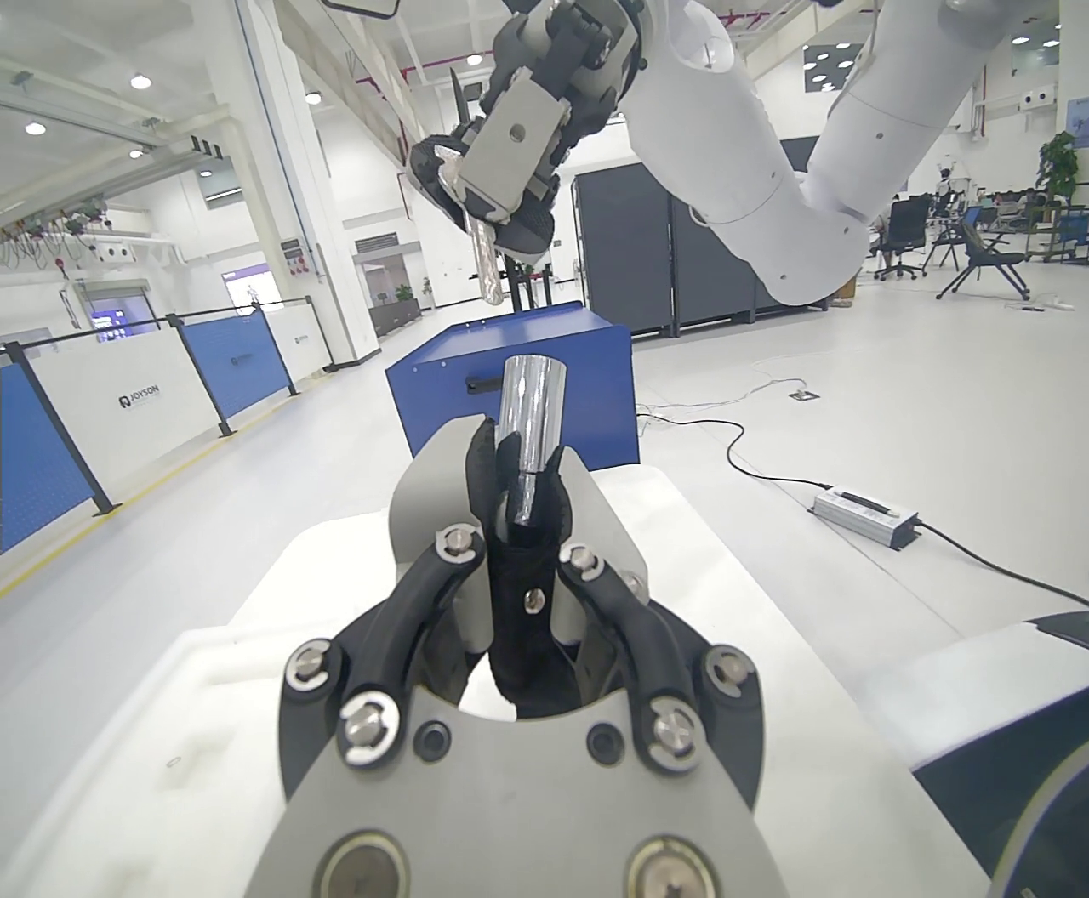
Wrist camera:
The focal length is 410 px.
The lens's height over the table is 0.297 m.
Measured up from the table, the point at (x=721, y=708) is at 0.229 m.
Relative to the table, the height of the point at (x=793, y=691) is 0.000 m.
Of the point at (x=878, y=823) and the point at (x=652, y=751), the point at (x=652, y=751) is higher.
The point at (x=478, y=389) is 0.145 m above the table.
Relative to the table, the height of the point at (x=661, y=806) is 0.232 m.
